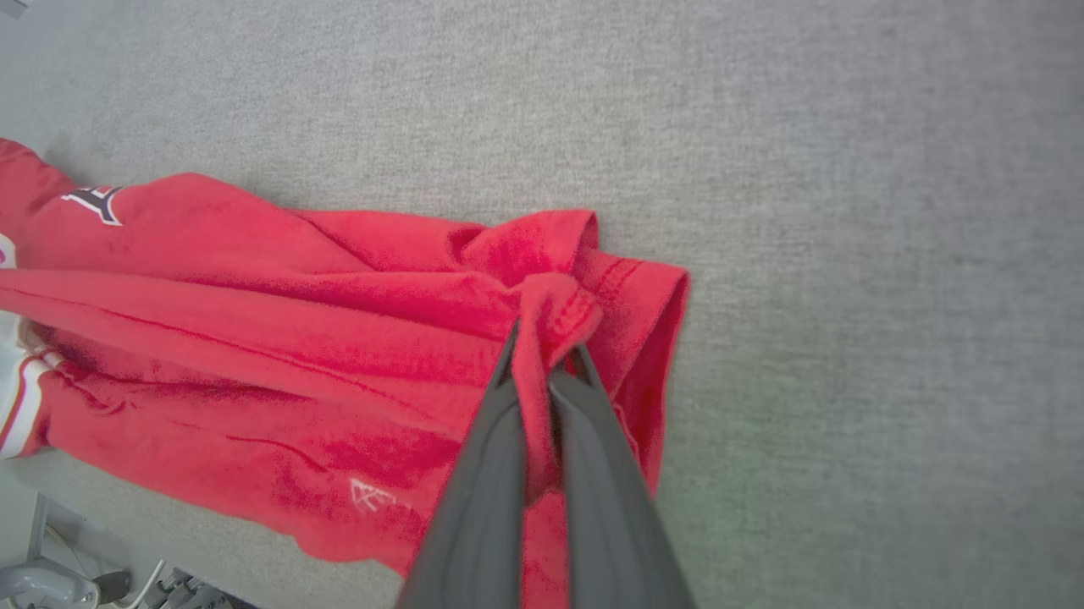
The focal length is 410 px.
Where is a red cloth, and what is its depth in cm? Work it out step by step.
Pixel: (273, 337)
Edge pixels: (303, 549), (344, 211)
Size in the image = √((344 - 303)² + (549 - 211)²) = 340 px
Physical size ≈ 12.5 cm
Depth = focal length × physical size / size in the image = 410 × 12.5 / 340 = 15.1 cm
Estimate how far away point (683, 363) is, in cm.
12.2
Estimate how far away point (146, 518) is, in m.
0.21
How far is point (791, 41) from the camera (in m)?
0.12
